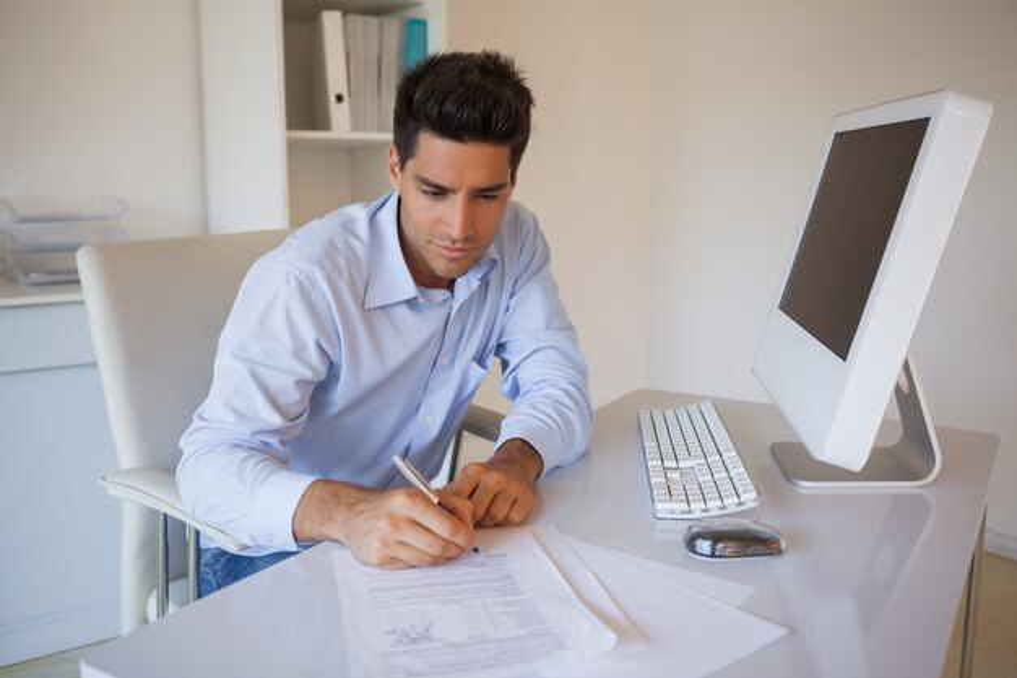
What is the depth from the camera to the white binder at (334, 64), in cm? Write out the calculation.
Opposite edges: (325, 9), (334, 132)
Physical span across the line of sight ≈ 29.7 cm
Apparent span = √((334 - 325)² + (132 - 9)²) = 123 px
Focal length ≈ 990 px
Depth = focal length · physical span / apparent span = 990 · 29.7 / 123 = 239.0 cm
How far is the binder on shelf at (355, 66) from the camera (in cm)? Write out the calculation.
Opposite edges: (354, 14), (354, 131)
Physical span across the line of sight ≈ 28.7 cm
Apparent span = 131 - 14 = 117 px
Depth = focal length · physical span / apparent span = 990 · 28.7 / 117 = 242.8 cm
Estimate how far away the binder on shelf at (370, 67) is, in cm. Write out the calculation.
Opposite edges: (371, 16), (370, 131)
Physical span across the line of sight ≈ 28.5 cm
Apparent span = √((371 - 370)² + (131 - 16)²) = 115 px
Depth = focal length · physical span / apparent span = 990 · 28.5 / 115 = 245.3 cm
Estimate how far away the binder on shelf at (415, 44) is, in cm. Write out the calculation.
Opposite edges: (412, 17), (412, 68)
Physical span across the line of sight ≈ 12.9 cm
Apparent span = 68 - 17 = 51 px
Depth = focal length · physical span / apparent span = 990 · 12.9 / 51 = 250.4 cm
